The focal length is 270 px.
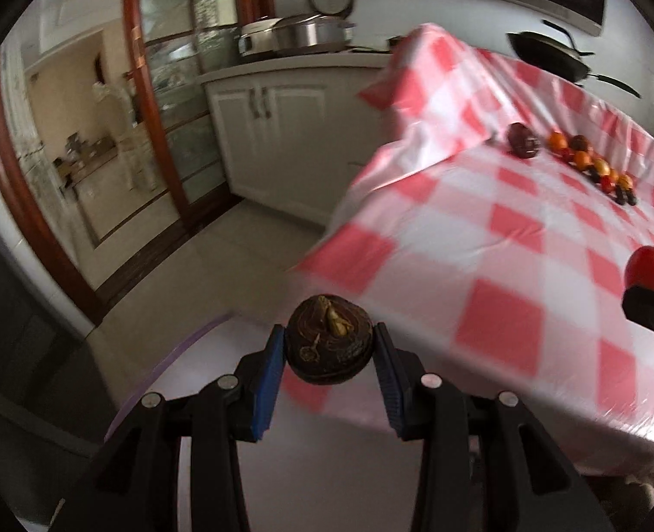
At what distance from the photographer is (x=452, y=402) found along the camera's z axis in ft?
0.207

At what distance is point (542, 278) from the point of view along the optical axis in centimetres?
15.0

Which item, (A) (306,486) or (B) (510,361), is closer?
(B) (510,361)

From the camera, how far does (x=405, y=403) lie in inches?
2.70

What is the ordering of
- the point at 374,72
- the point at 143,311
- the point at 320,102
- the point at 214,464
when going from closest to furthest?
1. the point at 214,464
2. the point at 374,72
3. the point at 320,102
4. the point at 143,311

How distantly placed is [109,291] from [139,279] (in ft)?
0.695

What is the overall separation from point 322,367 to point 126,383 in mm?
1089

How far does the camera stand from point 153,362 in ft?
2.674

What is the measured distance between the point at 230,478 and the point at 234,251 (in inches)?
49.00

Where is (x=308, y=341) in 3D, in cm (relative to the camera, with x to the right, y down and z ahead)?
(-0.8, 3.1, 10.8)

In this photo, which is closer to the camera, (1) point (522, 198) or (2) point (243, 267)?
(1) point (522, 198)

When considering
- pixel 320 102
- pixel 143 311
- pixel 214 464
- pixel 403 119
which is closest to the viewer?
pixel 214 464

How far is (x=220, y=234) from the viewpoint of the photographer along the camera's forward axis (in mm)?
1306

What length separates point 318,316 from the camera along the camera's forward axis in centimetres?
11.4

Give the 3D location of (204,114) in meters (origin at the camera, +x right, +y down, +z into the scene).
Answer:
(-0.666, -0.818, 1.161)

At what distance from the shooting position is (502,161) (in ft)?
0.946

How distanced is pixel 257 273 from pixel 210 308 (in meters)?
0.245

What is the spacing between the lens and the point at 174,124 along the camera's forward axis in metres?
1.053

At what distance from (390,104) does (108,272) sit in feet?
5.346

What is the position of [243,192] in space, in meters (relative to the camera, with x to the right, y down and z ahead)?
(-0.448, -0.391, 1.345)

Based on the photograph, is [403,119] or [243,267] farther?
[243,267]

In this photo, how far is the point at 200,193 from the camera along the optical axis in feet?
4.516

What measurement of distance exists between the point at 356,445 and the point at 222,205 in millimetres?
1504
